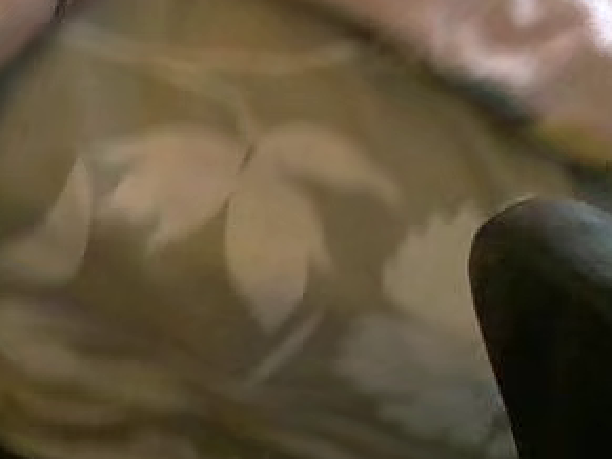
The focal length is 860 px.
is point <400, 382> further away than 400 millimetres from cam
No
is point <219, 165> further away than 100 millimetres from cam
Yes
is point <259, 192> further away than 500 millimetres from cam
No
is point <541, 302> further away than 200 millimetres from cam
No
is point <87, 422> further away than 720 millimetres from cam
No
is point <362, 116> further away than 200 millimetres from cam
Yes
